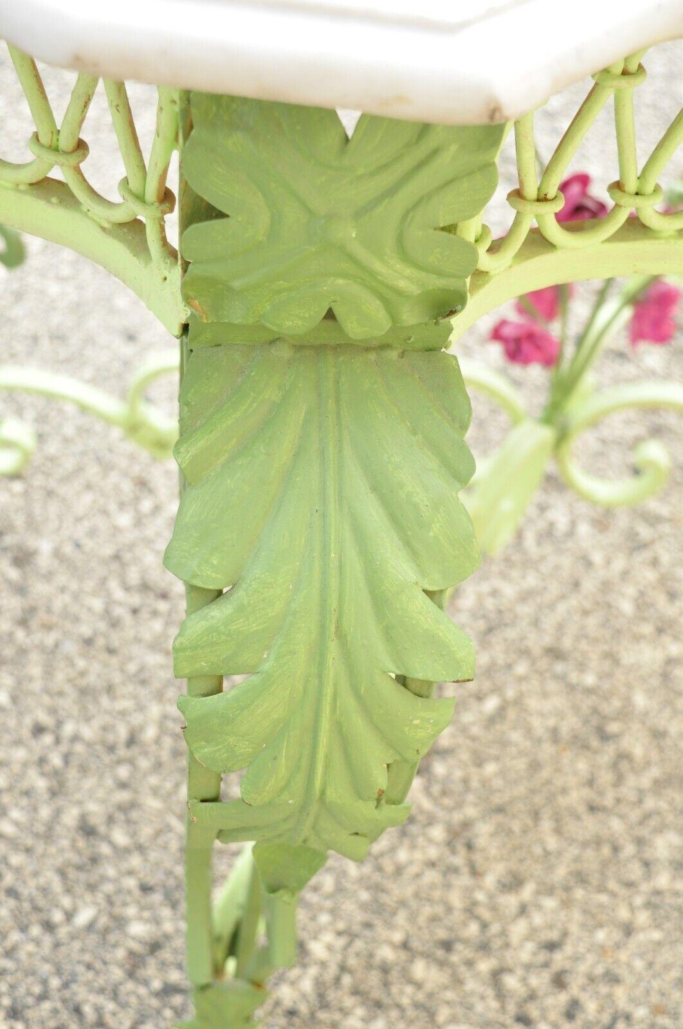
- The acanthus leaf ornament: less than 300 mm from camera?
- nope
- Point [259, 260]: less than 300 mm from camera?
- nope
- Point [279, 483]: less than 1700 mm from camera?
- yep
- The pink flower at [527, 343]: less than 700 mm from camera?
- nope
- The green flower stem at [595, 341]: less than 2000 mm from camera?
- yep
